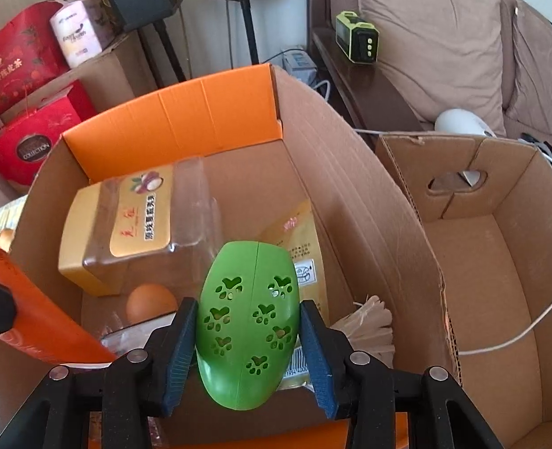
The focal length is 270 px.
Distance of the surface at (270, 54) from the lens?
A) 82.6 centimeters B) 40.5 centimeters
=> A)
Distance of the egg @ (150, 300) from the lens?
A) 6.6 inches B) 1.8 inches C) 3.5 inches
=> A)
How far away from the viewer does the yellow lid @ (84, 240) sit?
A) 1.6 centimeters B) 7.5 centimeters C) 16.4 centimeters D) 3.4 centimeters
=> C)
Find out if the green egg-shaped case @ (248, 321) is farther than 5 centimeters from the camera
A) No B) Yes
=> B)
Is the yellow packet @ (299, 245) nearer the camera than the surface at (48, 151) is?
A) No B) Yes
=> B)
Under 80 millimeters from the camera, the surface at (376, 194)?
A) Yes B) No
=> B)
